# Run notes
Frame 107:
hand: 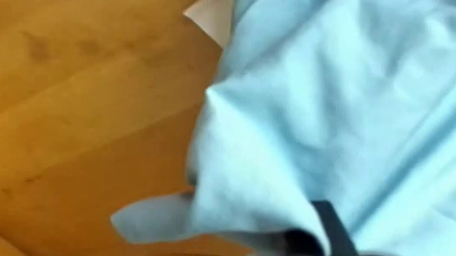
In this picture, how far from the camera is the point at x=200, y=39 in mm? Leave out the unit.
313

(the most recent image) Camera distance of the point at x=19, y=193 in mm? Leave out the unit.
386

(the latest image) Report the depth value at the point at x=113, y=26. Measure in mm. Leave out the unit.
306

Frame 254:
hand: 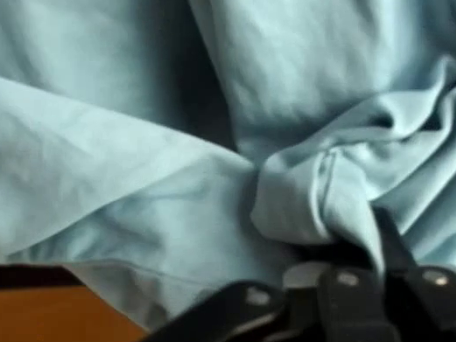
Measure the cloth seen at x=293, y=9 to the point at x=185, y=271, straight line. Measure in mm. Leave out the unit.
69

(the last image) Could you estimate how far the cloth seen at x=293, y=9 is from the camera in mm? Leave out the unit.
155

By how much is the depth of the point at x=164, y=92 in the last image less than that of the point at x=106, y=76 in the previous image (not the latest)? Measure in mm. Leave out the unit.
147

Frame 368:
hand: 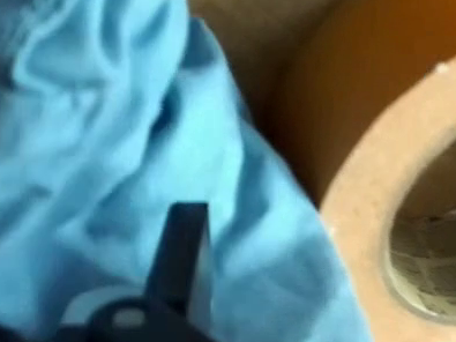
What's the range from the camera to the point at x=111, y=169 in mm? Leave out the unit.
156

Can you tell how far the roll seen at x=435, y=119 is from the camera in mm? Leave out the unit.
194

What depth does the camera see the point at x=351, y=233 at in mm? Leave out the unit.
209

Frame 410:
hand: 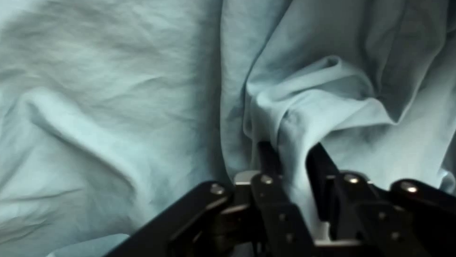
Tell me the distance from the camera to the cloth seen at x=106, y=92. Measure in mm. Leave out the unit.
179

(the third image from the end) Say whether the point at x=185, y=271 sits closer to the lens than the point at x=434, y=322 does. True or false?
false

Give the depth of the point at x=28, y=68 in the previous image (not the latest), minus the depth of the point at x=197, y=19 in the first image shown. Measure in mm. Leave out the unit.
-163

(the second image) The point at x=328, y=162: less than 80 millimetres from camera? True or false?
false

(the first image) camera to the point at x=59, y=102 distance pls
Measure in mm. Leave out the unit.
338

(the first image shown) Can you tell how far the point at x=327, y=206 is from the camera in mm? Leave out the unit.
161

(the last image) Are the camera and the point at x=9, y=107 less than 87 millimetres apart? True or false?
false

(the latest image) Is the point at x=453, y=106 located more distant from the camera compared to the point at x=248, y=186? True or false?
true

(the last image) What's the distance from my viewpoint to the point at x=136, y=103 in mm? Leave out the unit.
188

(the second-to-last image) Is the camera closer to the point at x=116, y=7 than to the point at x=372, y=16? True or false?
true

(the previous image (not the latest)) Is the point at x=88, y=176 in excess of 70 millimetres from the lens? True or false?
true

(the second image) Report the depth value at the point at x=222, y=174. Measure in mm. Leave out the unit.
161

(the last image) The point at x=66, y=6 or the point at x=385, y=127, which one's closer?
point at x=66, y=6

